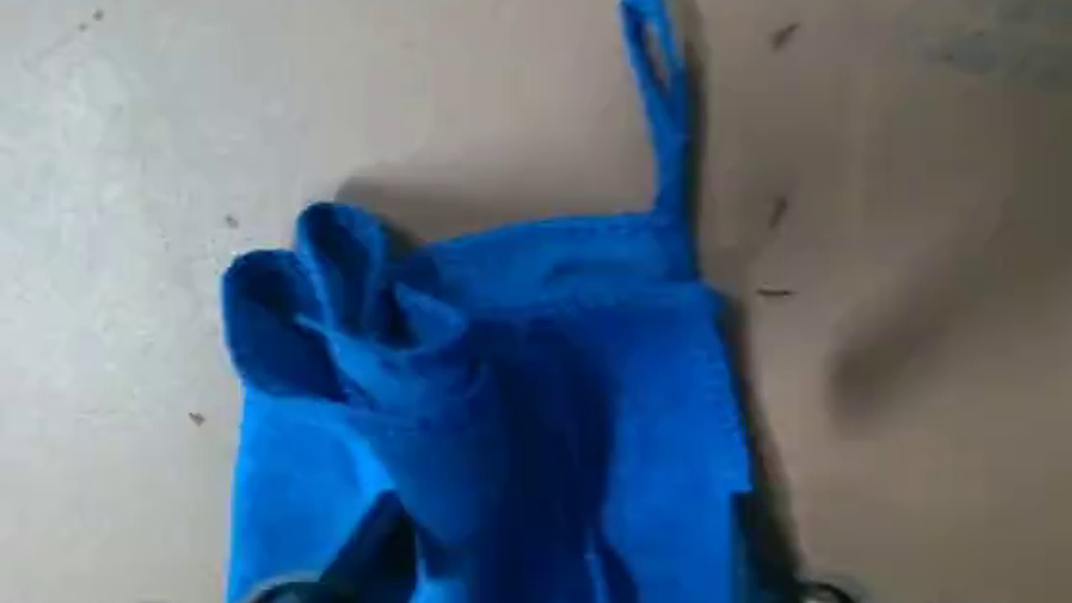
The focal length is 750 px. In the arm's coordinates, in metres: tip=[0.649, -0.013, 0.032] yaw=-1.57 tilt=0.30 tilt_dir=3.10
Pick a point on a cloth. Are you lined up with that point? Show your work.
Cloth: at (500, 406)
Where the gripper would land: (581, 457)
Offset right in the image ≈ -0.017 m
Offset up in the image ≈ 0.020 m
Image right, in the arm's axes = (cos(yaw), sin(yaw)) = (cos(-1.57), sin(-1.57)) = (0.001, -1.000)
Image up, in the arm's axes = (-sin(yaw), cos(yaw)) = (1.000, 0.001)
Move = offset right * image right + offset up * image up = -0.017 * (0.001, -1.000) + 0.020 * (1.000, 0.001) = (0.020, 0.017) m
New position = tip + move = (0.649, -0.013) + (0.020, 0.017) = (0.669, 0.004) m
Length of the move = sqrt(0.020^2 + 0.017^2) = 0.026 m
Lined up (within 0.02 m)? 0.026 >= 0.02, so no
